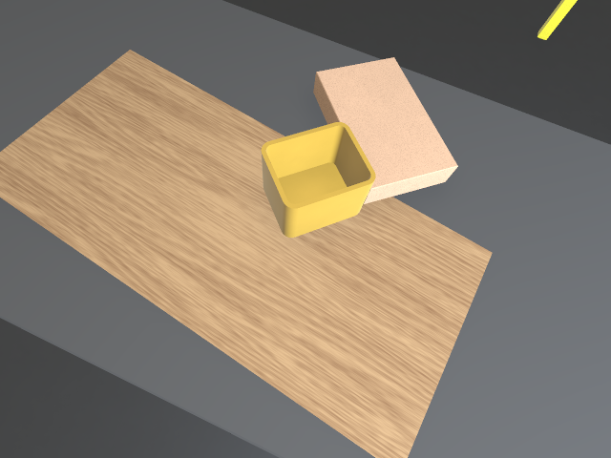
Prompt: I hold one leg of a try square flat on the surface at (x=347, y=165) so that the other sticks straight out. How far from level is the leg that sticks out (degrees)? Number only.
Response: 0

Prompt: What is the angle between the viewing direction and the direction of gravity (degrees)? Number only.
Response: 24

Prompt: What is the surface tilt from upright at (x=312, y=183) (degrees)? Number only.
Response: 90

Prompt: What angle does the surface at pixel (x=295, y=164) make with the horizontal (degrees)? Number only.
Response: 90

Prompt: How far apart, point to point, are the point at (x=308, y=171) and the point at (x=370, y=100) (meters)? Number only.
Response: 0.12

